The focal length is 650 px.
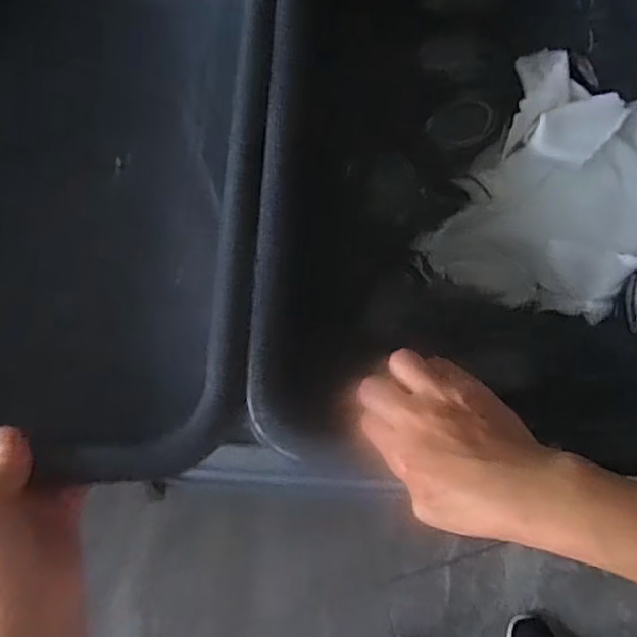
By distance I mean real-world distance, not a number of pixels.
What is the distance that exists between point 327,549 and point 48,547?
1.049 m

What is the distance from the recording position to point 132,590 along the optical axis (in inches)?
55.31

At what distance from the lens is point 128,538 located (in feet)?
4.683

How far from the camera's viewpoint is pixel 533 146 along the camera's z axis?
1.766 ft

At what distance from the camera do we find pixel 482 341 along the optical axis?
50.8 cm

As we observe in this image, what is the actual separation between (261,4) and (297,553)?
1.141 m

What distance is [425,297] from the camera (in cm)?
51.9

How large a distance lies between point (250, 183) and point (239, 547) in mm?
1122

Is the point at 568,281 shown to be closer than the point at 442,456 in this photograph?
No

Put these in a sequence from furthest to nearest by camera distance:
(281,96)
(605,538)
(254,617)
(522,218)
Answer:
(254,617) → (522,218) → (281,96) → (605,538)

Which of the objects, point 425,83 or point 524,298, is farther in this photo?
point 425,83

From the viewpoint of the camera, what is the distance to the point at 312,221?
495 mm

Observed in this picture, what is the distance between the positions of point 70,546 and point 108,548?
1.104 metres

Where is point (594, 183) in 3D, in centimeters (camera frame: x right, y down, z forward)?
(24.1, -11.8, 53.0)

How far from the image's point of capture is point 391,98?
0.556 meters

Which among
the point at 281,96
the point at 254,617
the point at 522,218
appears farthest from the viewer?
the point at 254,617

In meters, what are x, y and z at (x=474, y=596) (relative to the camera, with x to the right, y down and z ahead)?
(0.317, 0.555, 1.281)

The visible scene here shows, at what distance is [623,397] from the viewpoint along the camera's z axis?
46.6cm

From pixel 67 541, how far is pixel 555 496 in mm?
271

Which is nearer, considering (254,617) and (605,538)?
(605,538)

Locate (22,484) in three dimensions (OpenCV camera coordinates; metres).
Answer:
(-0.158, 0.091, 0.396)

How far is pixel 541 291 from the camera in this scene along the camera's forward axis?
511 millimetres

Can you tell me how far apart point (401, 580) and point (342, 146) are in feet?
3.388
